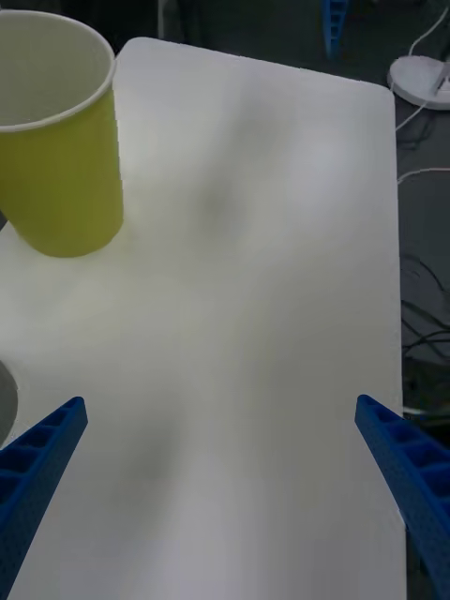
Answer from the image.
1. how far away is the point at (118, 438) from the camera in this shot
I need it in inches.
16.5 inches
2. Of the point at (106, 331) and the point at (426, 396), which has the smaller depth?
the point at (106, 331)
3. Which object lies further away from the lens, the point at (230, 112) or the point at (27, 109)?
the point at (230, 112)
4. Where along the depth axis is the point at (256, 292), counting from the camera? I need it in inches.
20.8 inches
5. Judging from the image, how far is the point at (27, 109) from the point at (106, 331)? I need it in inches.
12.3 inches
